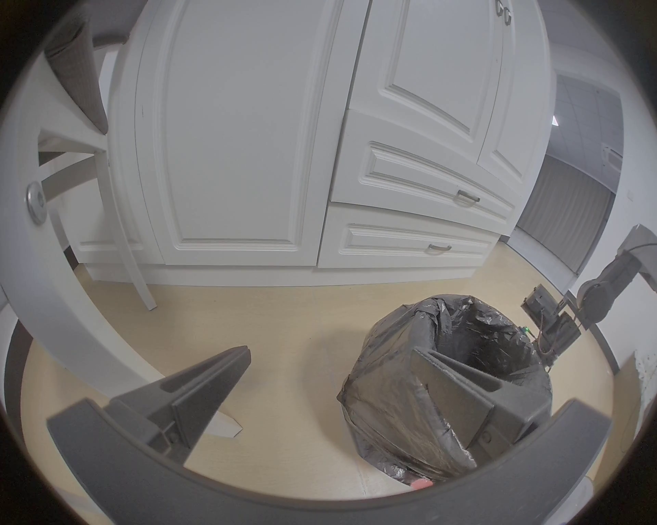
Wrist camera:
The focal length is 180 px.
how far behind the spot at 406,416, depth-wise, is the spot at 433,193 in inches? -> About 11.1 inches.
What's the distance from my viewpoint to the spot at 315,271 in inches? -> That's 19.2 inches.
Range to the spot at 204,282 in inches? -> Roughly 16.8 inches.
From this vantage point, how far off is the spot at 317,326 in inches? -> The camera is 16.5 inches from the spot at 317,326.
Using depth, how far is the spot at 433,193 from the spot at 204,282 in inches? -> Looks like 25.6 inches.
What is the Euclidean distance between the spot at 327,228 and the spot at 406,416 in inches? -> Roughly 14.4 inches in a straight line.
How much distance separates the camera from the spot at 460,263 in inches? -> The depth is 24.5 inches.
